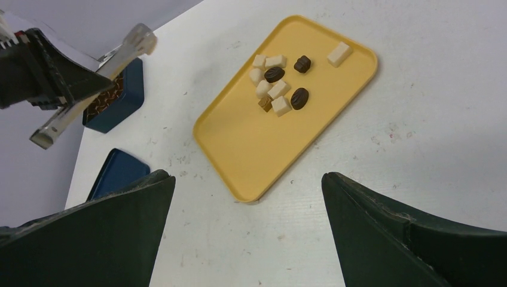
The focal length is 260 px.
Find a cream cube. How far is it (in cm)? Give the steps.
Position in the image: (342, 52)
Endpoints: (330, 64), (347, 45)
Apparent span = √((347 - 330)² + (64 - 45)²) = 25 px
Physical span ≈ 3.7 cm
Distance from the camera = focal length × physical span / apparent span = 260 × 3.7 / 25 = 38.5 cm
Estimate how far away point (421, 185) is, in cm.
30.0
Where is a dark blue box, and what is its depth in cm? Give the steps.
Position in the image: (110, 110)
Endpoints: (92, 128), (143, 76)
Apparent span = √((143 - 92)² + (128 - 76)²) = 73 px
Physical span ≈ 19.6 cm
Distance from the camera = focal length × physical span / apparent span = 260 × 19.6 / 73 = 69.8 cm
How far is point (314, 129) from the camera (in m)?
0.395
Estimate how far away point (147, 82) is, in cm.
70.7
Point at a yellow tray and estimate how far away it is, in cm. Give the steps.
Position in the image: (252, 143)
Endpoints: (215, 168), (340, 35)
Apparent span = √((340 - 215)² + (168 - 35)²) = 183 px
Physical span ≈ 30.9 cm
Distance from the camera = focal length × physical span / apparent span = 260 × 30.9 / 183 = 43.9 cm
